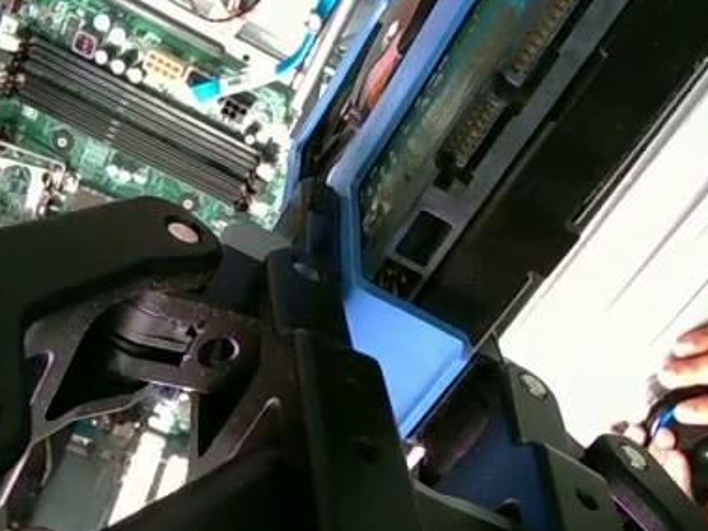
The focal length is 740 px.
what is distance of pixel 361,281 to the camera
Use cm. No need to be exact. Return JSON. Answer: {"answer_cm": 13}
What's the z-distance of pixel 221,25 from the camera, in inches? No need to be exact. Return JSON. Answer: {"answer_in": 15}
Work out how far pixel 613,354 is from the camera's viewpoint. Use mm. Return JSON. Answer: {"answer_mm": 476}
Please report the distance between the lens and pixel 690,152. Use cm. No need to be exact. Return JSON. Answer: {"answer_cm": 42}
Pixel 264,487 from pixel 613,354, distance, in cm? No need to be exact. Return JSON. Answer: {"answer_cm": 44}
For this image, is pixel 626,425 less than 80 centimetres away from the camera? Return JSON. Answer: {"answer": true}
